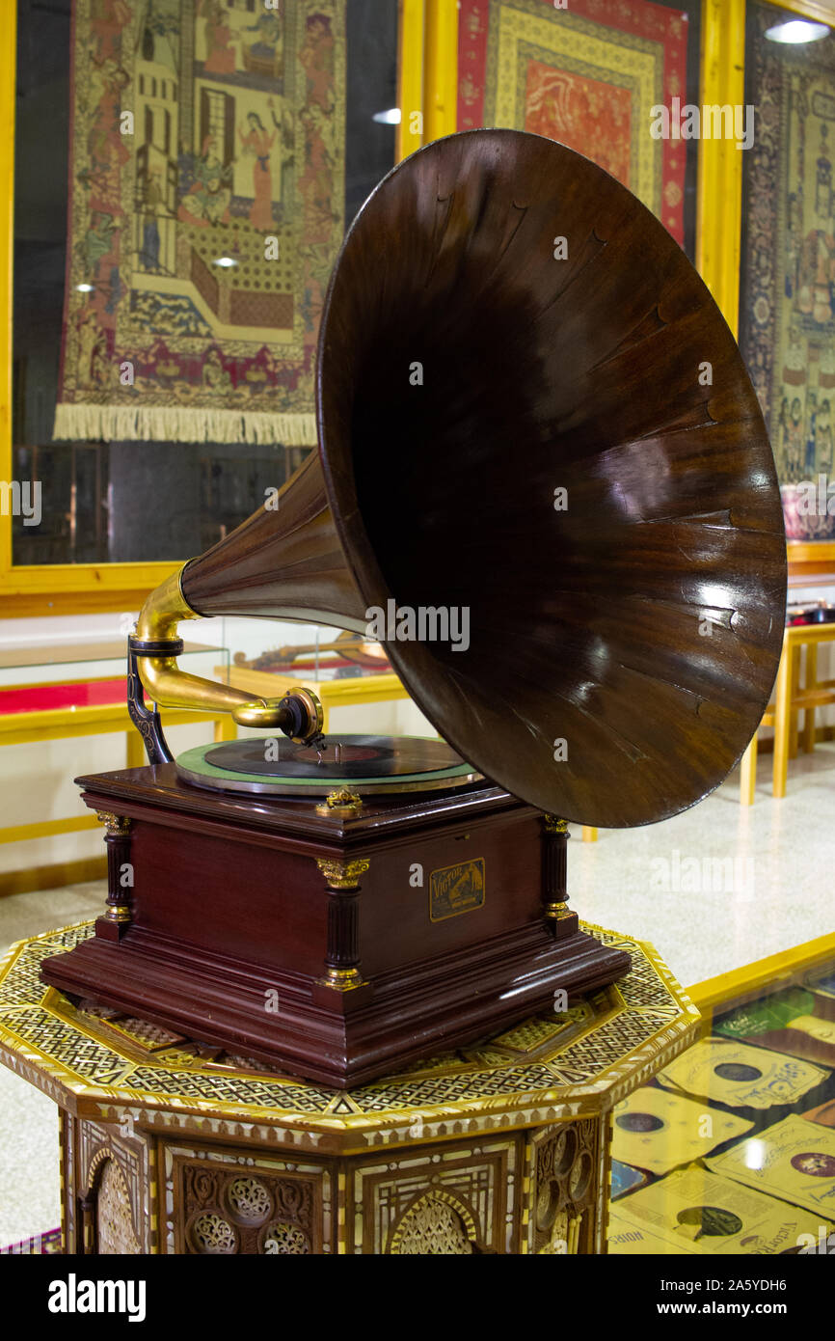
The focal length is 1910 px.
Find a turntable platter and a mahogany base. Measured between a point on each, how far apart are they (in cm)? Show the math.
Turntable platter: pixel (327, 764), depth ≈ 168.5 cm
Mahogany base: pixel (327, 921), depth ≈ 155.5 cm
Difference in the image plane ≈ 12.1 cm
Depth difference = 168.5 − 155.5 = 13.0 cm
Straight-line distance = √(difference in the image plane² + depth difference²) = √(12.1² + 13.0²) = 17.8 cm
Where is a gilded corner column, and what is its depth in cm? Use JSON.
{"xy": [114, 876], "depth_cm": 172.5}
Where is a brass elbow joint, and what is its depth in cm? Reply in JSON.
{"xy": [208, 691], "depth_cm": 171.2}
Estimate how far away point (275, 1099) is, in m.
1.509
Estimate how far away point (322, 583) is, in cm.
156.7
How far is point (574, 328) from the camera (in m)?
1.684
